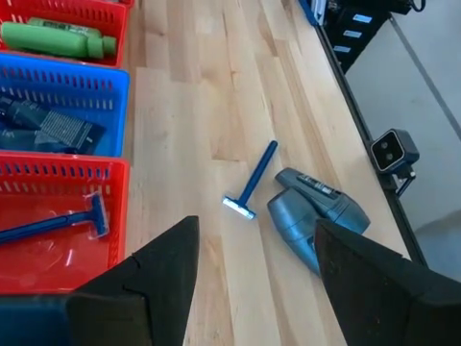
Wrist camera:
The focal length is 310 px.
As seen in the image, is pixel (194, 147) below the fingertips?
no
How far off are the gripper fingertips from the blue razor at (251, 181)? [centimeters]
24.4
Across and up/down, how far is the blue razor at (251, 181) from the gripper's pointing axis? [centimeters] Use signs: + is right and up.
(1.3, -7.1)
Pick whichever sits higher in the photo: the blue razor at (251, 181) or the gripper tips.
the blue razor at (251, 181)
